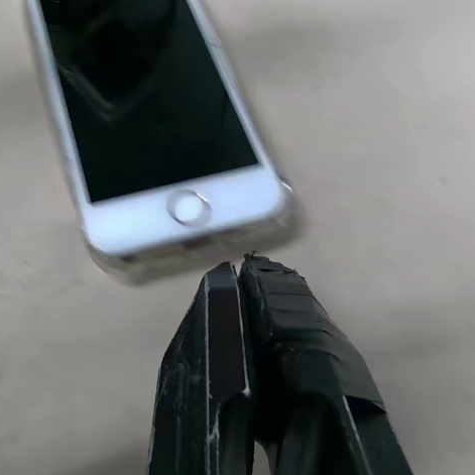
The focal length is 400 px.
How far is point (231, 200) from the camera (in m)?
0.114
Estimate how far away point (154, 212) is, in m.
0.110
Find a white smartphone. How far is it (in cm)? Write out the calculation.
Location: (174, 181)
Edges: (60, 147), (242, 98)
Size in pixels = √((242 - 60)² + (147 - 98)²) = 188 px
Real size ≈ 5.9 cm
Depth = focal length × real size / size in pixels = 400 × 5.9 / 188 = 12.6 cm
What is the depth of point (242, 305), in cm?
7.4
